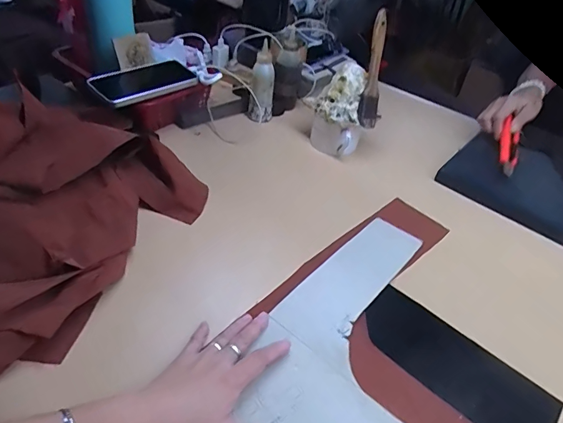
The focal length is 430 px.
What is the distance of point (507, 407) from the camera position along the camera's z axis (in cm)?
42.9

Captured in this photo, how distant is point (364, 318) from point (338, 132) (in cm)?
33.1

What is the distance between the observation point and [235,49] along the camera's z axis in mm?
883

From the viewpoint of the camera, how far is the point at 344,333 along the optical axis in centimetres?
46.4

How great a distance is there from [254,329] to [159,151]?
274 millimetres

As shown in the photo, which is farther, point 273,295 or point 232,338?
point 273,295

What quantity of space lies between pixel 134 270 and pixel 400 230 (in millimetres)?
356

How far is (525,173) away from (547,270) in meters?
0.155

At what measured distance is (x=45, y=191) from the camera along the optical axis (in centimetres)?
50.2

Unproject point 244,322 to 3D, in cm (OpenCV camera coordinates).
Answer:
(-4.0, 11.9, 45.9)

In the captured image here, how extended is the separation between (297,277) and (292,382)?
0.134 m

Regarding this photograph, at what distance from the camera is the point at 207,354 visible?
415mm

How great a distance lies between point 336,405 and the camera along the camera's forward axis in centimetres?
40.8

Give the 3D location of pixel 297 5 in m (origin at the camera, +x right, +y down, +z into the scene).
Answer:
(0.044, -0.578, 1.200)

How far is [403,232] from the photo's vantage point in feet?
1.967

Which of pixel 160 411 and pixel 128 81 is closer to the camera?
pixel 160 411

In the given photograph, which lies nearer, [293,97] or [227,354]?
[227,354]

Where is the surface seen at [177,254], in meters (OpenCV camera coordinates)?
(-0.130, 0.053, 0.534)

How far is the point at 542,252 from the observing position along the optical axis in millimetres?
642

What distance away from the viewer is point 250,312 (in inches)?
18.72

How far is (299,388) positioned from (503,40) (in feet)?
6.818

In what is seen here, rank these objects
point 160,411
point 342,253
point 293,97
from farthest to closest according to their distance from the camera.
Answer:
1. point 293,97
2. point 342,253
3. point 160,411

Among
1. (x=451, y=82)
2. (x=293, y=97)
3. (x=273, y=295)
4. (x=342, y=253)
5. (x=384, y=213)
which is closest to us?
(x=273, y=295)
